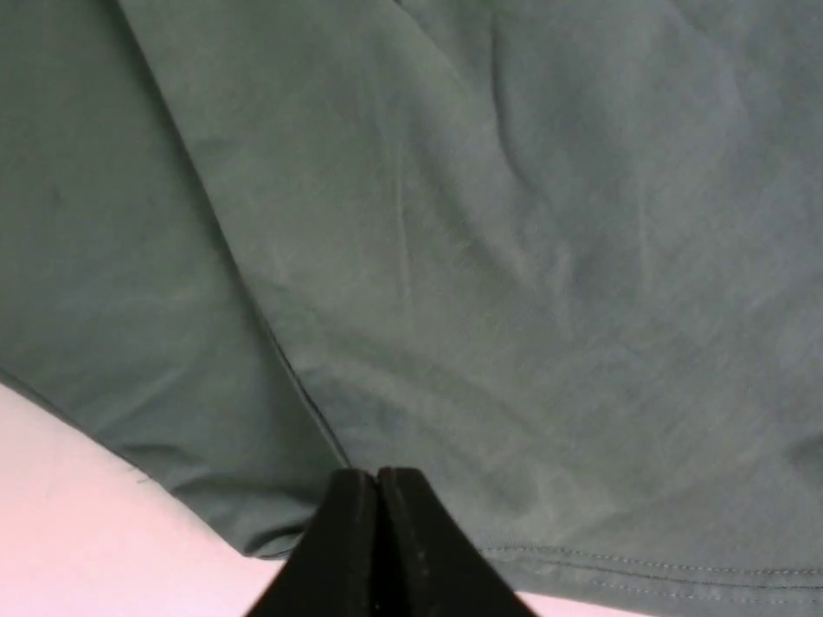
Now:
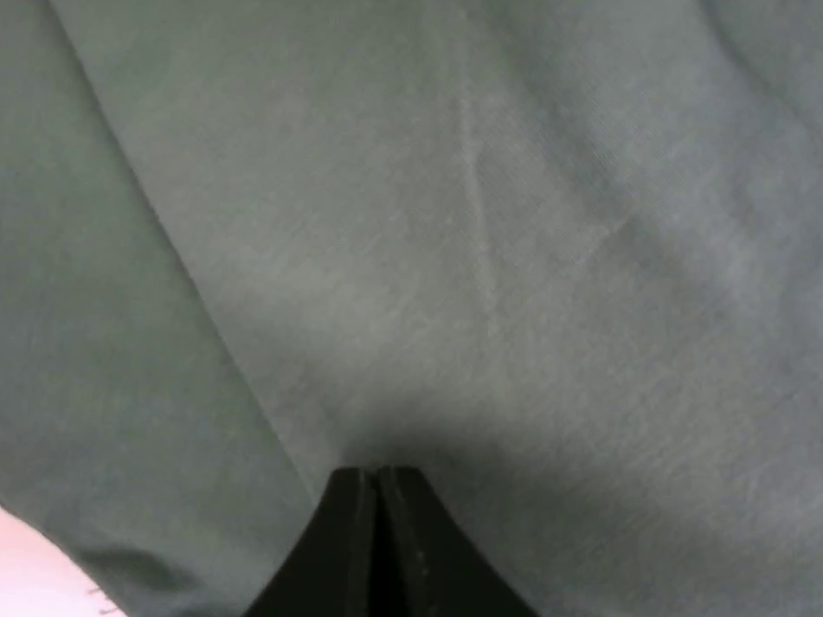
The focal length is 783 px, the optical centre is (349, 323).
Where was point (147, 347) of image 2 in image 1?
[87, 400]
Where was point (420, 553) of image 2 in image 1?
on the gripper
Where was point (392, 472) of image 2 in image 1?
on the gripper
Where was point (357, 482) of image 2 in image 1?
on the gripper
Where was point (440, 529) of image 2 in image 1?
on the gripper
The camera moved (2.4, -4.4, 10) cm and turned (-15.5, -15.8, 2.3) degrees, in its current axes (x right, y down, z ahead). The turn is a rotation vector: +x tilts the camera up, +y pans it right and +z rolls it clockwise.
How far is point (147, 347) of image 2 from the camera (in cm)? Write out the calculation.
Same point in image 1: (87, 400)
Lens distortion: small
Without the rotation = (87, 400) rotated by (15.5, 15.8, -2.3) degrees = (311, 193)
Parallax in x = 311 - 147 = 164 px
Pixels from centre = 311 - 349 = -38 px
Depth = (focal length · move right - pixels from centre · move ahead) / parallax = (783 · 2.4 - (-38) · 10) / 164 = (1879.2 - (-380)) / 164 = 2259.2 / 164 = 13.8 cm
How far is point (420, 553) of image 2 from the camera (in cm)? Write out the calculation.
Same point in image 1: it moves with the camera, so can't triangulate
Depth by eye ≈ 8.8 cm
